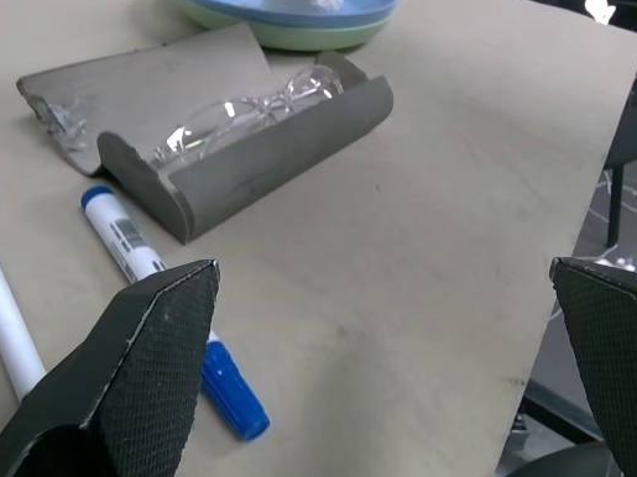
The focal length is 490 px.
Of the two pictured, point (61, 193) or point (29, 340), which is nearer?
point (29, 340)

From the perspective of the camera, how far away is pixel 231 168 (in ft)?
0.56

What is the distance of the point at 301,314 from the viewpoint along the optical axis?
0.504 ft

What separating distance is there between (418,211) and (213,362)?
0.362ft

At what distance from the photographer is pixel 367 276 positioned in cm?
17.0

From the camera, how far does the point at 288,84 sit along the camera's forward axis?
0.26m

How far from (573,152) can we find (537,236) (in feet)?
0.30

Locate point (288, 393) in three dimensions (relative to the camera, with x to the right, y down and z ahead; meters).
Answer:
(-0.008, 0.042, 0.132)

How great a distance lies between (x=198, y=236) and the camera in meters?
0.17

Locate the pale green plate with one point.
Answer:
[325, 35]

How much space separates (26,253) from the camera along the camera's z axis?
0.517 ft

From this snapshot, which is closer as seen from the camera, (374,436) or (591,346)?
(591,346)

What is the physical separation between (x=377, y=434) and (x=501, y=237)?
0.10m

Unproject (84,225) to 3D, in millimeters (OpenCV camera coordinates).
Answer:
(-80, -4, 171)

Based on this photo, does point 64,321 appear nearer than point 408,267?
Yes

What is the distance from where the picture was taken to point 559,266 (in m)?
0.10

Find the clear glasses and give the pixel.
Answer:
(250, 118)

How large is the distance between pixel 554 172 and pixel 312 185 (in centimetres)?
12.8

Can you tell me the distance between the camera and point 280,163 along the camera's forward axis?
184 millimetres
